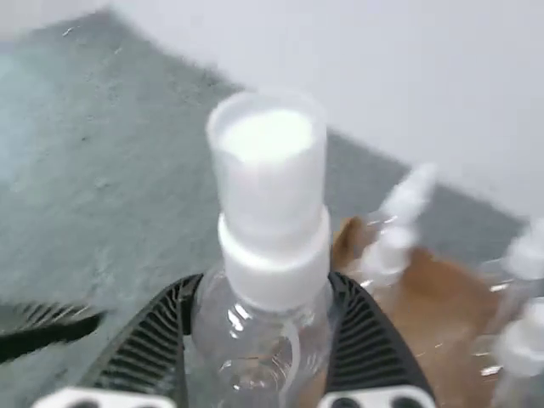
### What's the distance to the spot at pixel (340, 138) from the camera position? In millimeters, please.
492 mm.

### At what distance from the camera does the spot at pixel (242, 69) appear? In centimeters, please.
53.1 cm.

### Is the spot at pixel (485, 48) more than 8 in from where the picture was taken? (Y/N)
Y.

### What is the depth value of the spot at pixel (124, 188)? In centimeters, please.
38.1 cm.

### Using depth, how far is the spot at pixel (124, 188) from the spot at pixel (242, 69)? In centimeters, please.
25.0 cm.

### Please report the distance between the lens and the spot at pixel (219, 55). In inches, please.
21.4 in.

